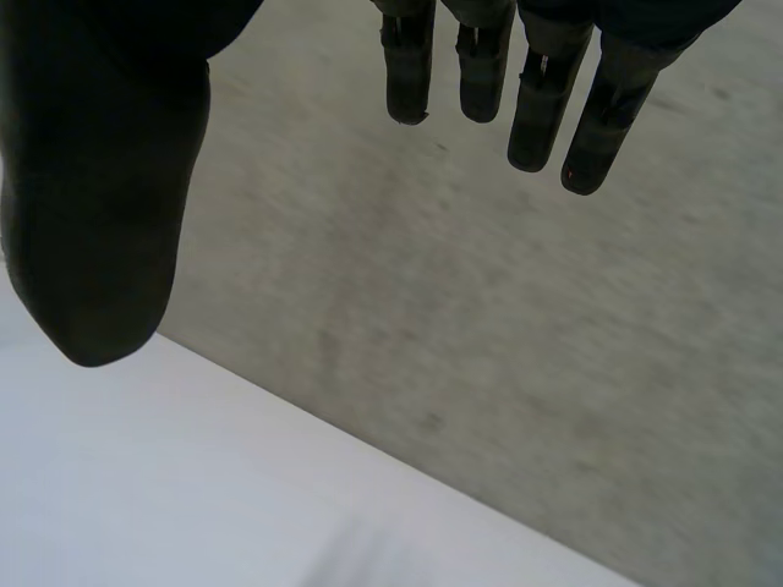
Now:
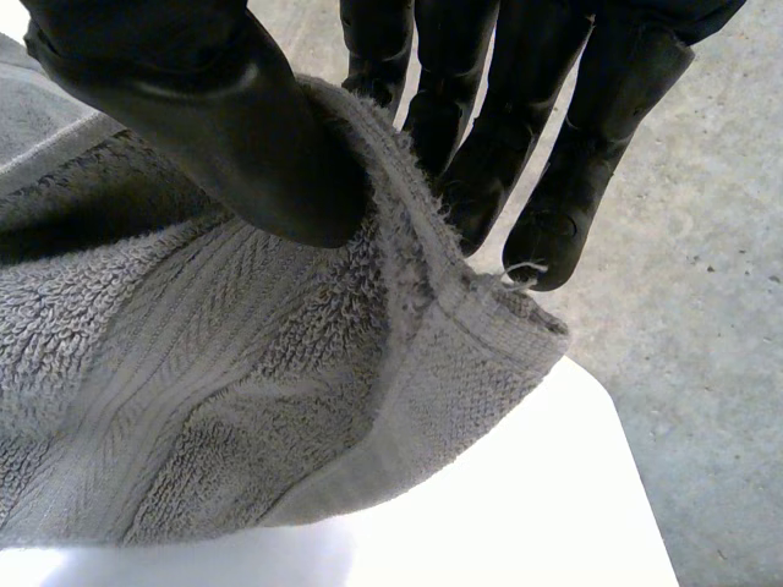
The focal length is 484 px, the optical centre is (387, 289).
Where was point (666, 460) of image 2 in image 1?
out of view
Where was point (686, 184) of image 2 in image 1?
[754, 397]
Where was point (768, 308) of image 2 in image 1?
out of view
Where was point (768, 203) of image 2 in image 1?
out of view
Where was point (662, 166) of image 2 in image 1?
[721, 383]
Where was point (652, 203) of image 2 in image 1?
[723, 421]
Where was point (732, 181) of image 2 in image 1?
out of view
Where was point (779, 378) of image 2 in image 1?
out of view
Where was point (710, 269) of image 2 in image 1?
out of view
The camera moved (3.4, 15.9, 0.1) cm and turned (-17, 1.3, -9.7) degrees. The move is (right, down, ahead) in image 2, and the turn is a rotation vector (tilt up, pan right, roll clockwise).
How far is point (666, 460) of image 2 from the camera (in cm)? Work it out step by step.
In image 1: out of view, so can't triangulate
Depth ≈ 70.5 cm
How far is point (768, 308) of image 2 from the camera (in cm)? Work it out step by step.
In image 1: out of view, so can't triangulate
Depth ≈ 61.6 cm
